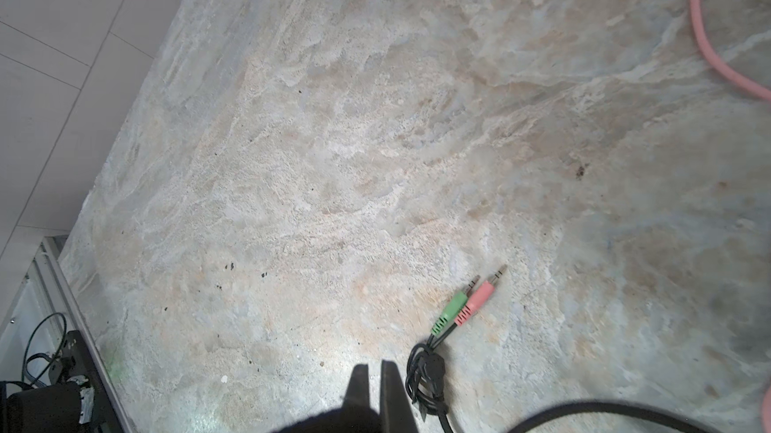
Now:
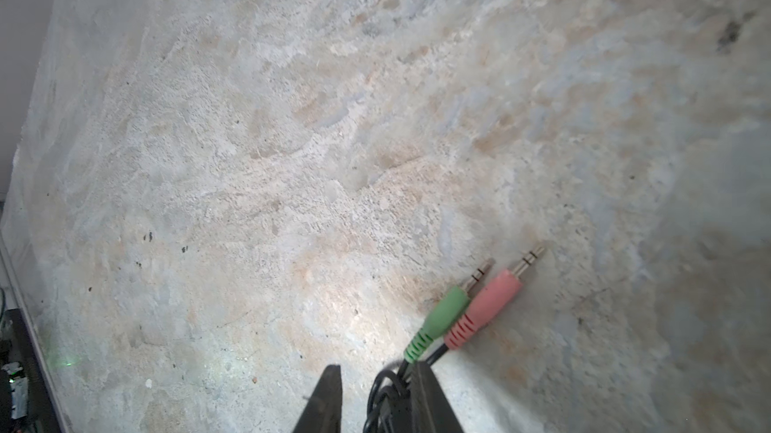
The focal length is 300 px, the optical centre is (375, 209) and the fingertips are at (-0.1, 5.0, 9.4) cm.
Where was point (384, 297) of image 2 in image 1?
[416, 300]
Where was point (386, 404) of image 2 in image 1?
[421, 360]
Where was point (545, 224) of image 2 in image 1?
[506, 256]
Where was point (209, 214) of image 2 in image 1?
[287, 250]
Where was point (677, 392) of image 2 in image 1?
[569, 338]
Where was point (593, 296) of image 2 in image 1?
[530, 293]
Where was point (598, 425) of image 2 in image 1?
[535, 361]
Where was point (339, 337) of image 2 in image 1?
[386, 328]
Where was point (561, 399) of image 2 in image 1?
[517, 350]
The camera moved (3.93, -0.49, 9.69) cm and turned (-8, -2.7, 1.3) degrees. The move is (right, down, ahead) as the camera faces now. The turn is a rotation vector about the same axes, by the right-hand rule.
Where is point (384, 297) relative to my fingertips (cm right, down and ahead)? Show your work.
Same point in image 1: (416, 300)
Lens distortion: small
Corrected for the turn = (416, 300) rotated by (8, 2.7, -1.3) degrees = (431, 255)
Parallax in x = 431 - 384 = 47 px
Pixels from centre = 431 - 375 = 56 px
Depth = (focal length · move right - pixels from centre · move ahead) / parallax = (300 · 3.93 - 56 · 9.69) / 47 = (1179 - 542.64) / 47 = 636.36 / 47 = 13.5 cm
Right of the camera ≈ 0.4 cm
Down from the camera ≈ 3.7 cm
From the fingertips = (right, down, depth) - fingertips = (0.4, 3.7, 13.5) - (-0.1, 5.0, 9.4) = (0.5, -1.3, 4.1) cm
Is that point where the fingertips would close? no
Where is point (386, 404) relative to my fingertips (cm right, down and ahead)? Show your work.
Same point in image 1: (421, 360)
Lens distortion: small
Corrected for the turn = (421, 360) rotated by (8, 2.7, -1.3) degrees = (435, 310)
Parallax in y = 310 - 404 = -94 px
Pixels from centre = 310 - 209 = 101 px
Depth = (focal length · move down - pixels from centre · move ahead) / parallax = (300 · (-0.49) - 101 · 9.69) / (-94) = (-147 - 978.69) / (-94) = -1125.69 / (-94) = 12.0 cm
Right of the camera ≈ 0.5 cm
Down from the camera ≈ 7.3 cm
From the fingertips = (right, down, depth) - fingertips = (0.5, 7.3, 12.0) - (-0.1, 5.0, 9.4) = (0.6, 2.3, 2.6) cm
Is that point where the fingertips would close? no
